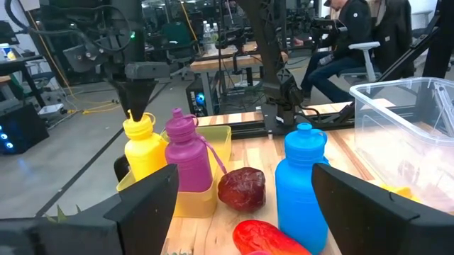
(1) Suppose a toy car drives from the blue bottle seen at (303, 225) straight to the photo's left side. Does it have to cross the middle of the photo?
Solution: yes
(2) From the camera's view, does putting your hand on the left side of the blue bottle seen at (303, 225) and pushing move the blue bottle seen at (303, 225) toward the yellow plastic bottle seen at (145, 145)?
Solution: no
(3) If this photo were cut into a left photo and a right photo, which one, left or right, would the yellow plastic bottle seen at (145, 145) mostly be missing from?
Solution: right
